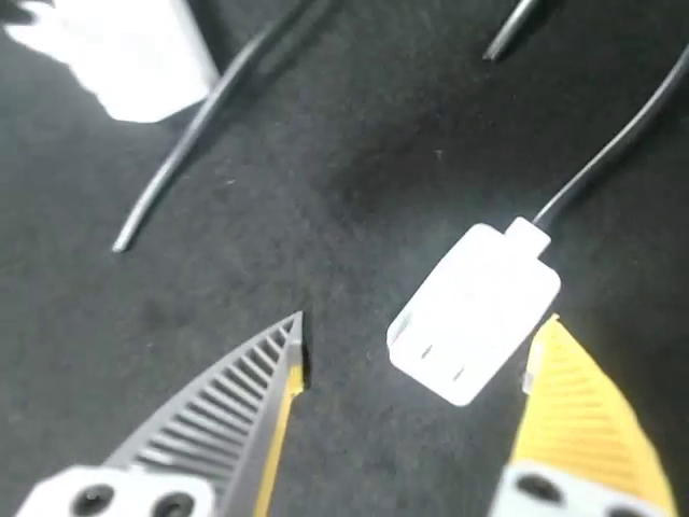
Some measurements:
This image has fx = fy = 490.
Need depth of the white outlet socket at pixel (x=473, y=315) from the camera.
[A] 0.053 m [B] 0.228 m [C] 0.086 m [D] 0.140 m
[D]

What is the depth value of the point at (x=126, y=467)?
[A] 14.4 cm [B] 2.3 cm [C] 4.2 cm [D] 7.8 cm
[D]

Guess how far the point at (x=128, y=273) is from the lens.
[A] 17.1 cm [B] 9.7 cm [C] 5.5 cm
[A]

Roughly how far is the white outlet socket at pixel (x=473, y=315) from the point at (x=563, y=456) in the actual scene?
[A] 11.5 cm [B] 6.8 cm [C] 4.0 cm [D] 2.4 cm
[B]

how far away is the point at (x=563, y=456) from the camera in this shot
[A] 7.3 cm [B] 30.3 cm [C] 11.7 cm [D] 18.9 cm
[A]

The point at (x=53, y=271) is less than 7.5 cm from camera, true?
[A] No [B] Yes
[A]

